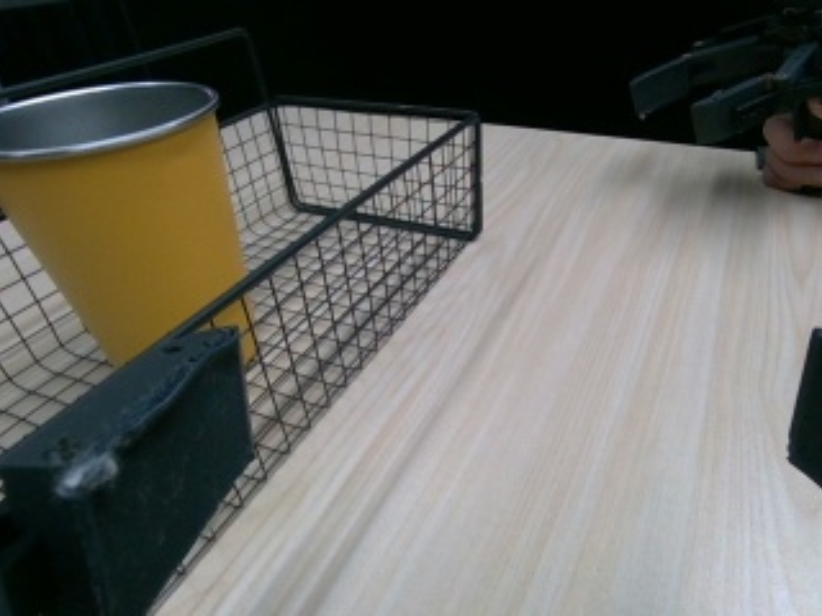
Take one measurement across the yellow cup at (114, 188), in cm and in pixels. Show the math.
Real span ≈ 7.6 cm
Edges: (34, 250), (215, 113)
Span in the image = √((215 - 34)² + (250 - 113)²) = 227 px
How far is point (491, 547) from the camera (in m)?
0.181
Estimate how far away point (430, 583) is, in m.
0.173
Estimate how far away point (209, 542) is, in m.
0.187
